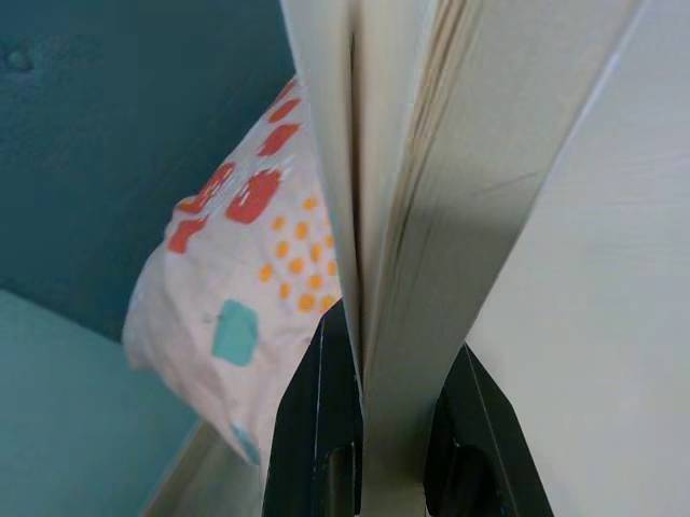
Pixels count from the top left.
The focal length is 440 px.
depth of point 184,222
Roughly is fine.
0.49 metres
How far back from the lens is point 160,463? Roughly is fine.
0.89 metres
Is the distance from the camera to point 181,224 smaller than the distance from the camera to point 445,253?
No
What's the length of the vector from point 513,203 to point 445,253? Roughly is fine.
0.01 metres
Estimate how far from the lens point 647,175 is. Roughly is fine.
0.38 metres
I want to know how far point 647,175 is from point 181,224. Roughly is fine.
0.46 metres
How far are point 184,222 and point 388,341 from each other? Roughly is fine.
0.47 metres
